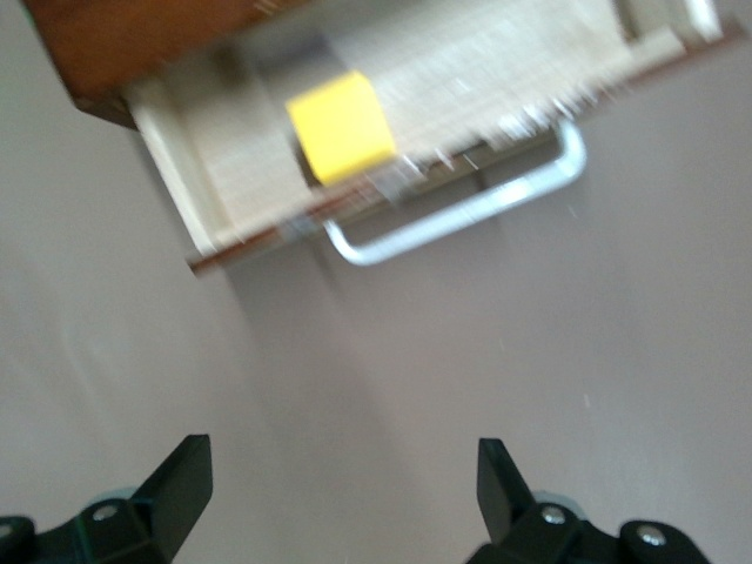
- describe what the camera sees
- A blurry view of an open wooden drawer with a metal handle and a yellow block inside, above a plain grey surface, with two black gripper fingers at the bottom.
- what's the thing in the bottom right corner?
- It's a black gripper finger with silver screws.
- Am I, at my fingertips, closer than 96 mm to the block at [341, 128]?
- No.
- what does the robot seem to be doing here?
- It looks like it's working with an open drawer, maybe to get the yellow block or having just put it in, but one frame doesn't show which.
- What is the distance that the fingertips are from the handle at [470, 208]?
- roughly 179 mm
